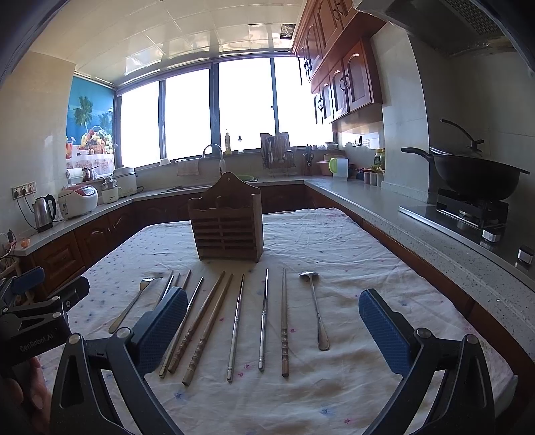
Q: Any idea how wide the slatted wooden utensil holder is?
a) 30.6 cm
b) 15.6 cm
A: b
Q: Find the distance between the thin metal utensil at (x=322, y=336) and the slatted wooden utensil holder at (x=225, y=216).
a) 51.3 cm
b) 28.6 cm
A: b
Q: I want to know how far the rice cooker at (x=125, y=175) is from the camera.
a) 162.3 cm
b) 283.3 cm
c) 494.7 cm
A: a
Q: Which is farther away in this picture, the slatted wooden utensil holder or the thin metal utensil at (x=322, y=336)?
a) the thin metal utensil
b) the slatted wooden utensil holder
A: b
